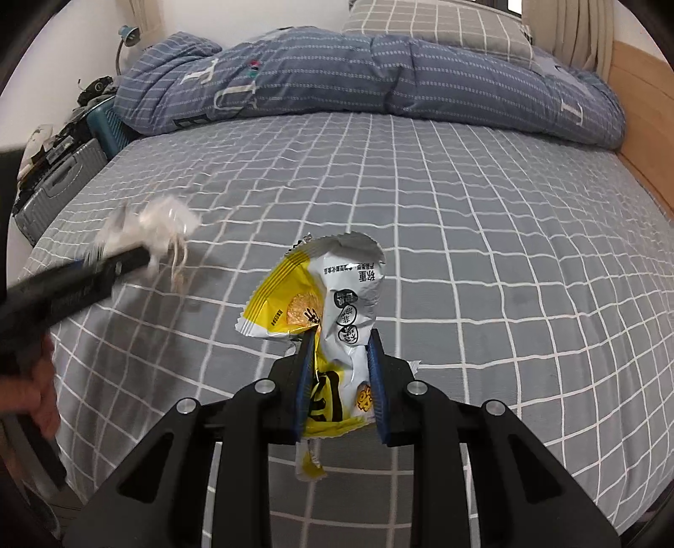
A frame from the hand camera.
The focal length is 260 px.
Q1. Quick one: depth of point column 551, row 164? Answer in meters.
A1. 0.41 m.

Q2. What's farther from the viewpoint: point column 155, row 116 or point column 538, row 309?
A2. Point column 155, row 116.

Q3. What is the Euclidean distance between point column 399, row 311 and point column 155, row 116? Answer in meters.
A3. 1.01 m.

Q4. Distance of point column 399, row 311 from the lens? Answer in meters.
A4. 0.20 m.

Q5. How far apart, point to point, are point column 538, row 309 and point column 399, row 138? Answer in meters.
A5. 0.41 m.

